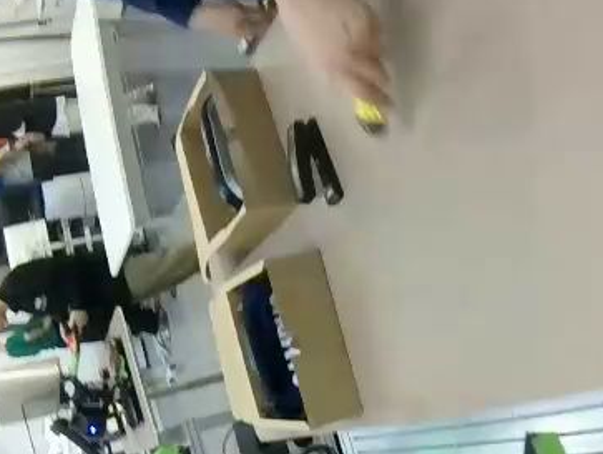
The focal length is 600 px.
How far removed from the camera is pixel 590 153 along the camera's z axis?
1.430 feet

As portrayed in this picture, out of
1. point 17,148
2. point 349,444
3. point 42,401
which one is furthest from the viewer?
point 42,401

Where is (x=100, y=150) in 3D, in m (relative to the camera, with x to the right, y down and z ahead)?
(-0.801, -0.317, 2.284)

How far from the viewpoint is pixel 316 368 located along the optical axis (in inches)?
30.92

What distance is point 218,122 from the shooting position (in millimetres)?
883

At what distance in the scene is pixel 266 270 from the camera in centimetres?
80.6

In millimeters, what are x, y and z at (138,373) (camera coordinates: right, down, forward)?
(-661, 577, 2287)

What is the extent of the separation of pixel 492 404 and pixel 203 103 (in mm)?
640

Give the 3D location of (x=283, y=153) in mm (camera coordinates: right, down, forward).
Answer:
(-28, -110, 886)

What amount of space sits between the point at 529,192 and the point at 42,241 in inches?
210.36

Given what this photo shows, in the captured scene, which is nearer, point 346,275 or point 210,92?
point 346,275

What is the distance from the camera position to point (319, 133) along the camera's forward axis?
0.795 meters

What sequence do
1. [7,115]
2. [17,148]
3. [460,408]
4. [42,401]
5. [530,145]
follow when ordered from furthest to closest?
[42,401] → [17,148] → [7,115] → [460,408] → [530,145]

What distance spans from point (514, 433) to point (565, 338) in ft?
1.029

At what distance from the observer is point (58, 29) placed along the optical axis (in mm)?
5445

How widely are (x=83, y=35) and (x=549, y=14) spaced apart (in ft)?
8.108

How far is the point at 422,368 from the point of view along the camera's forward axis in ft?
2.189

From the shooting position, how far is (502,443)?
752mm

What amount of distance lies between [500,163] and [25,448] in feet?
20.999

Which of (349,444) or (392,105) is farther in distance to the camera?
(349,444)

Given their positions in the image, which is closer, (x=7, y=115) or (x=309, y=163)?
(x=309, y=163)

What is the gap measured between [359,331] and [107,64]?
1.846m

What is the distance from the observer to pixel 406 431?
3.125ft
